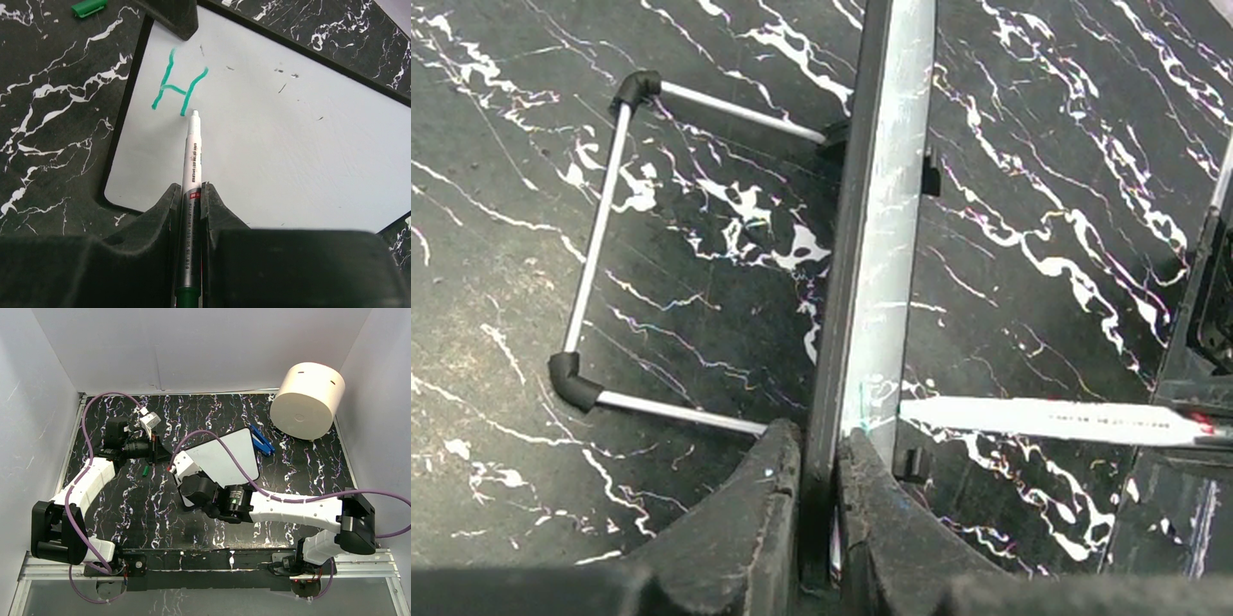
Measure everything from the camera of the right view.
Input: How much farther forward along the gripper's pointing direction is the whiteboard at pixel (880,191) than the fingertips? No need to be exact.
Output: 4 cm
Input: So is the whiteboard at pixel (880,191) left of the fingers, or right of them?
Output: right
